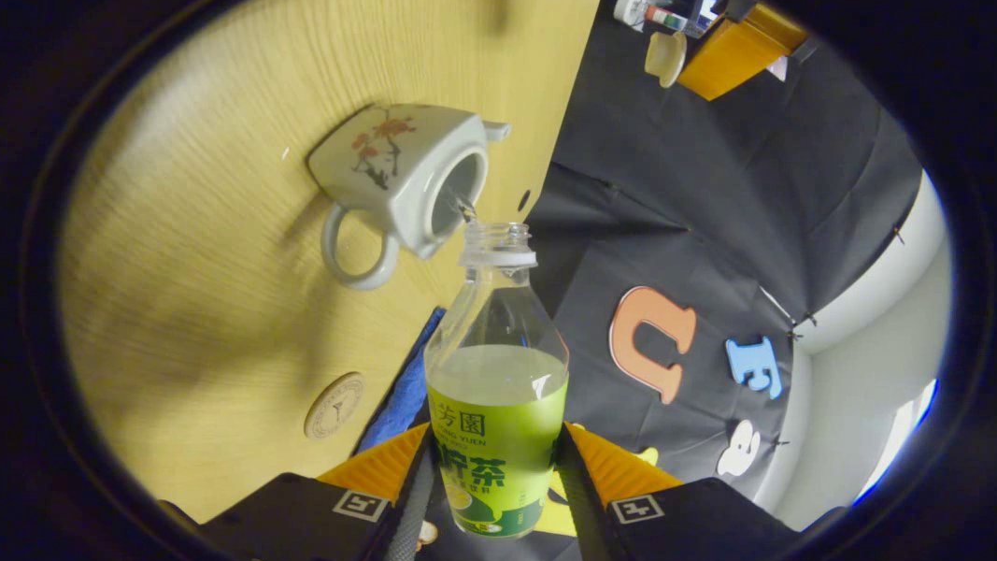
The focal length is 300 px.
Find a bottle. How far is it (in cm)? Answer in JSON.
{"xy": [494, 355], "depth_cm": 10.2}
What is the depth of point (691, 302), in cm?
86.5
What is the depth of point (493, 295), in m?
0.110
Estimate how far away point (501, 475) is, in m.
0.100
